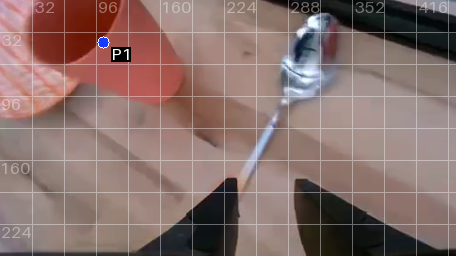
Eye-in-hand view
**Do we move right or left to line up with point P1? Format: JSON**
{"value": "left"}

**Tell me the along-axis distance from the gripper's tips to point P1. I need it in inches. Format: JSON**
{"value_in": 3.3}

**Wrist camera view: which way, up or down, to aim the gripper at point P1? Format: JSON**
{"value": "up"}

